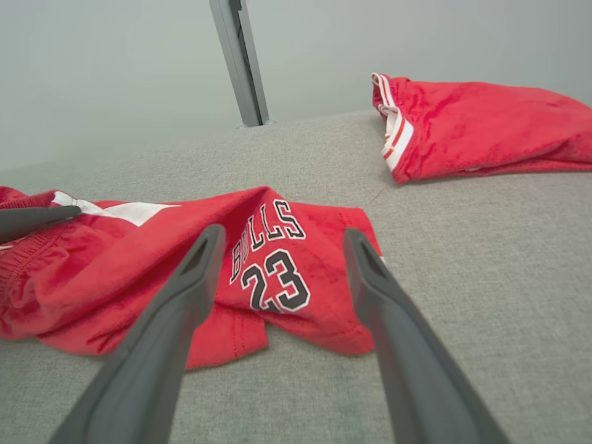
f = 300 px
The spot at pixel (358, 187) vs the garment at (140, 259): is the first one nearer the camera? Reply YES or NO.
NO.
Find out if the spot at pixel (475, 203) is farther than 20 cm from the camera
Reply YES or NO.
YES.
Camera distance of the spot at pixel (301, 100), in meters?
Around 0.681 m.
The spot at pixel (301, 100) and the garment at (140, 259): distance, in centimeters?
Around 59.5 cm.
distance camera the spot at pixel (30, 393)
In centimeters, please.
Around 17.1 cm.
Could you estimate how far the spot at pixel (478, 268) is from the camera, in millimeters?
Around 196 mm.
